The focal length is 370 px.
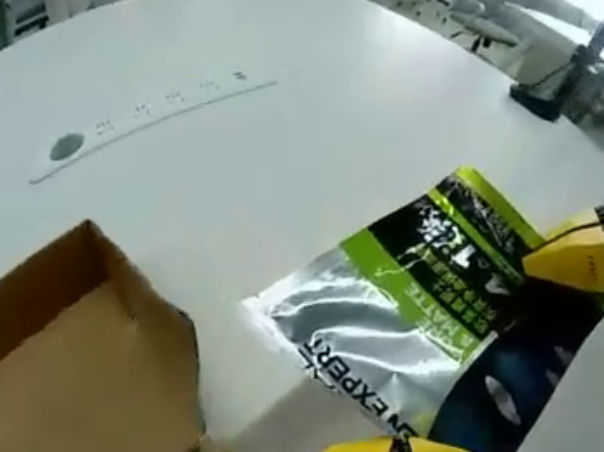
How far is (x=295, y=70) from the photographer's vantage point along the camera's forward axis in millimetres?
445

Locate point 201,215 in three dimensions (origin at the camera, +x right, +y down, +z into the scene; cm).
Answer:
(-7.7, -0.9, 27.3)

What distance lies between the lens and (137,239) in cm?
25.5

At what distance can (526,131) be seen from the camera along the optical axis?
43.9 cm

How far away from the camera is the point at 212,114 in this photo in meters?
0.362

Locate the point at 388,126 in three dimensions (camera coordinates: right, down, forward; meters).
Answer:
(0.089, -0.109, 0.381)

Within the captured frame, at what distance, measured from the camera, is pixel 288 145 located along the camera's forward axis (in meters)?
0.338

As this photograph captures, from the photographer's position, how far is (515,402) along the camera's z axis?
123mm

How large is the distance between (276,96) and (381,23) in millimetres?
400

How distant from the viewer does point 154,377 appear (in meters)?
0.126

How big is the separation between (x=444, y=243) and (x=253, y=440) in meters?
0.145

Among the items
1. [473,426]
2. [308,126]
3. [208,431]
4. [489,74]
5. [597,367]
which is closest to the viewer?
[473,426]

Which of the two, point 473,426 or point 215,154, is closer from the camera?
point 473,426

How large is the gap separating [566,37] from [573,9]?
6.960 ft

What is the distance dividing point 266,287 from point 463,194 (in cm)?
13.5

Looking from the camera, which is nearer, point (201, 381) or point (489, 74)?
point (201, 381)

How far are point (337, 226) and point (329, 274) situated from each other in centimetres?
12.4

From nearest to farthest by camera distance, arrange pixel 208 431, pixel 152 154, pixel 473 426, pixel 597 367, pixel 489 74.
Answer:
1. pixel 473 426
2. pixel 208 431
3. pixel 597 367
4. pixel 152 154
5. pixel 489 74

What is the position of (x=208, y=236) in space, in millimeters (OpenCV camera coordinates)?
(-68, 6, 262)

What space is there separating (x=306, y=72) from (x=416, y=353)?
0.398 metres

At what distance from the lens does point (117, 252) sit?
14.8 cm

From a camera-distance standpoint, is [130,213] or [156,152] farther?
[156,152]

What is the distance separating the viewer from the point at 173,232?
0.261m
